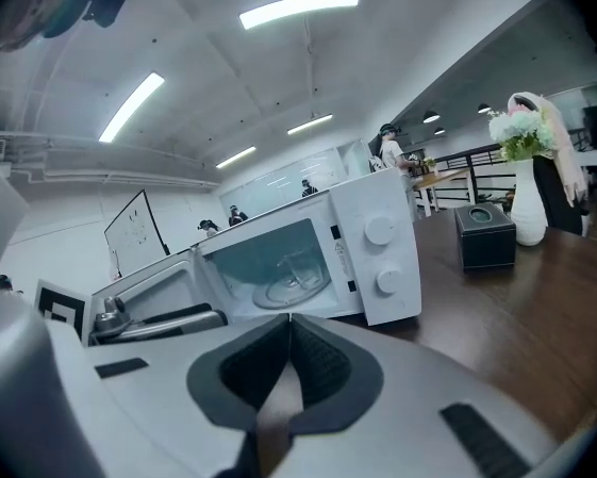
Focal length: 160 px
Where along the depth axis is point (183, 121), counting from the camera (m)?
2.728 m.
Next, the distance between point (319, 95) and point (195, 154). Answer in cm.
422.8 cm.
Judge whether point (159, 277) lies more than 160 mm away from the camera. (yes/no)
Yes.
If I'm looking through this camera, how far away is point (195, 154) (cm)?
422.9 cm.
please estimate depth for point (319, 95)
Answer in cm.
366.1 cm.
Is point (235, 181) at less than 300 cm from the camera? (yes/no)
No.
